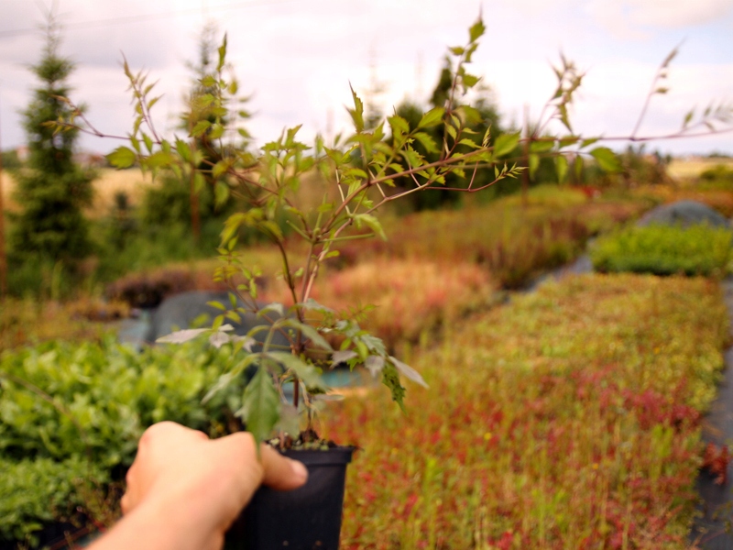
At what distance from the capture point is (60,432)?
328 centimetres

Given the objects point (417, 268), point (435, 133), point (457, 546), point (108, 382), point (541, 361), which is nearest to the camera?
point (457, 546)

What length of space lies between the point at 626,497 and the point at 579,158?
2.50 meters

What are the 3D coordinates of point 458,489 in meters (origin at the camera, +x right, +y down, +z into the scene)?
(0.45, 1.04, 2.87)

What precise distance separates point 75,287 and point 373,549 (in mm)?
8442

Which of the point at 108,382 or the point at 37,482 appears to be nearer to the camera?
the point at 37,482

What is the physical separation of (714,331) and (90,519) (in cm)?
574

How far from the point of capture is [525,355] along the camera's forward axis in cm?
506

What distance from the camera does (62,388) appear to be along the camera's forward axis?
361cm

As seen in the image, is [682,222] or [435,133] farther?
[435,133]

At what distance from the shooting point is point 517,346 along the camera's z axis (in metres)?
5.31

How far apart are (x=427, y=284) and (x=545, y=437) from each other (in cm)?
393

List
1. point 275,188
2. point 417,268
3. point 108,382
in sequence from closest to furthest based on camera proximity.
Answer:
1. point 275,188
2. point 108,382
3. point 417,268

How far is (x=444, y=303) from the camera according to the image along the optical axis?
23.0ft

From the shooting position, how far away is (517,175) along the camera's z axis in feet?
3.60

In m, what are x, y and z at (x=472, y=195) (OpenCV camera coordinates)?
(3.18, -2.38, 17.64)

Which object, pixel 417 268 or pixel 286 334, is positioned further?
pixel 417 268

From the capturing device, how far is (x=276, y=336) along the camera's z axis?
4711mm

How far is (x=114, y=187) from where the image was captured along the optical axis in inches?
747

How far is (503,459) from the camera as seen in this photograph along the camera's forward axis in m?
3.14

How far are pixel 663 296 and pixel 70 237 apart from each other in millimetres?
9052

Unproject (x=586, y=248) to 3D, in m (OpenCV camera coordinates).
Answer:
(4.36, -0.52, 11.62)

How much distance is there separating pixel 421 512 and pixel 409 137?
2094mm
